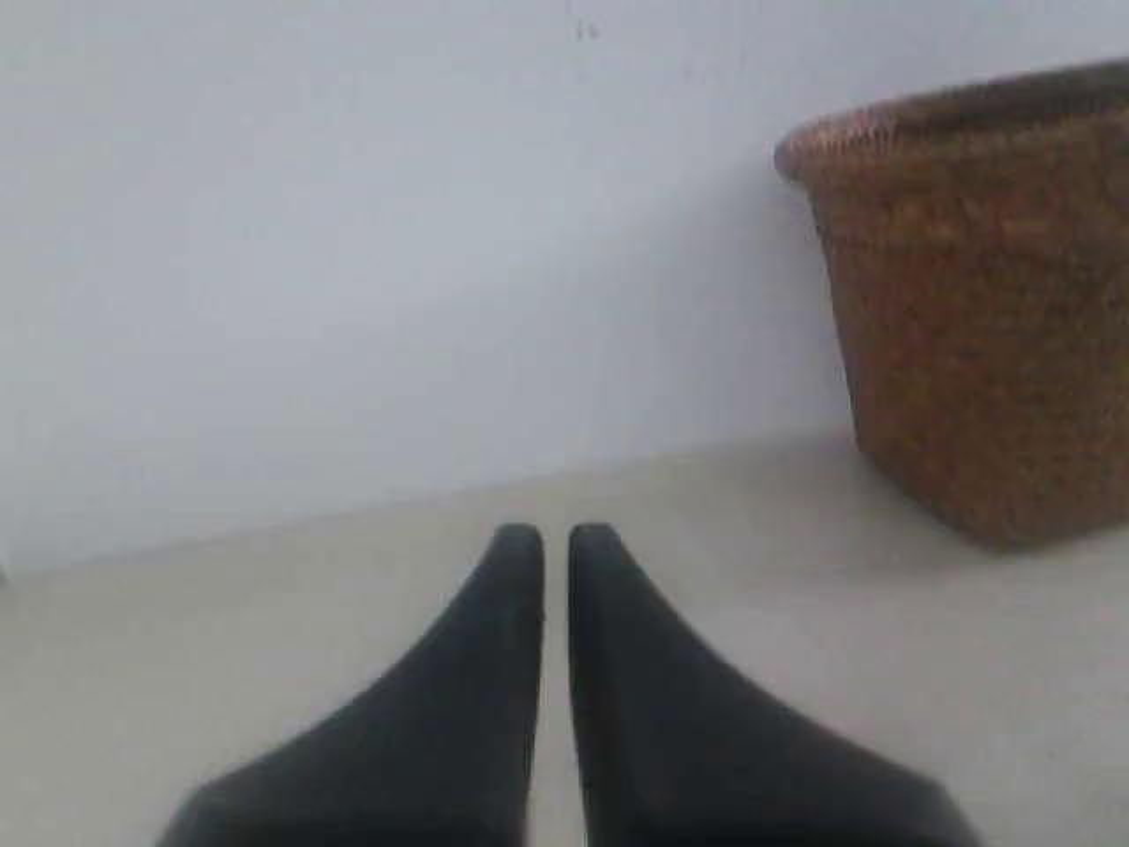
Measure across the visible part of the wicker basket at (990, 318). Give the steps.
Real span ≈ 30.8 cm
Opposite edges: (948, 89), (1020, 545)
Apparent span = √((1020 − 948)² + (545 − 89)²) = 462 px
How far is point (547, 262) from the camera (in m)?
0.637
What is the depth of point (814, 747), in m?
0.060
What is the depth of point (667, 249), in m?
0.637
